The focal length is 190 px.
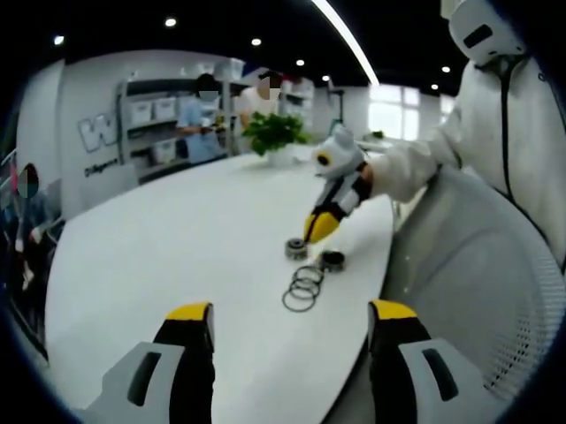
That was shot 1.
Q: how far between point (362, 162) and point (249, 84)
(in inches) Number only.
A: 116.4
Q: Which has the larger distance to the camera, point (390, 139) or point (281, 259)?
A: point (390, 139)
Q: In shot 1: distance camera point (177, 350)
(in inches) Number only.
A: 2.2
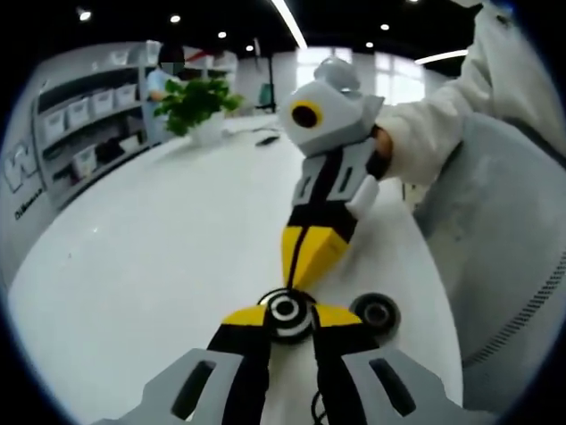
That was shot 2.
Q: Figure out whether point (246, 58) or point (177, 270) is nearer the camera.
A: point (177, 270)
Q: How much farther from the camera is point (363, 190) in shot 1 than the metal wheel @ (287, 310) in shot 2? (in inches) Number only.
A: 6.4
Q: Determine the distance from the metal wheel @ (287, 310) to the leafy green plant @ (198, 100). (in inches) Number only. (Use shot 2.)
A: 27.8
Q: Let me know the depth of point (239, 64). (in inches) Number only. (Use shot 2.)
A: 145.2
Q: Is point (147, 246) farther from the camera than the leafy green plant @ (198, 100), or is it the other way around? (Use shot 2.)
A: leafy green plant @ (198, 100)
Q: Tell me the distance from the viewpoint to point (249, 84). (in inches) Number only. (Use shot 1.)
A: 93.2
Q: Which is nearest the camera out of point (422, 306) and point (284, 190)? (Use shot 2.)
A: point (422, 306)
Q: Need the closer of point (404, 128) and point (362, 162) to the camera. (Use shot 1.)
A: point (362, 162)
